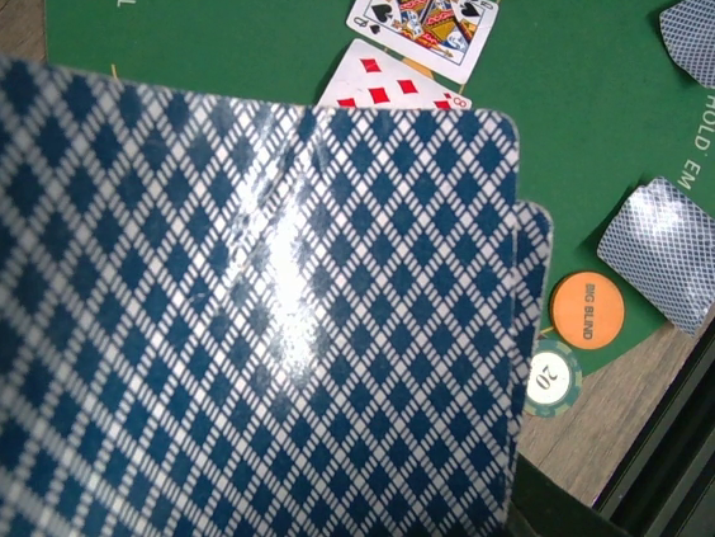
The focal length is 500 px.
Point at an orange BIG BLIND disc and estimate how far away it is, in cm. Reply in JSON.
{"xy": [586, 301], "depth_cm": 31.0}
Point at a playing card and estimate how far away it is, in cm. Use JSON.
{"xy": [408, 9], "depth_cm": 31.0}
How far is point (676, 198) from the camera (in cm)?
31.0
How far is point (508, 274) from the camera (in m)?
0.06
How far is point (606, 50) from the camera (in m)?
0.33
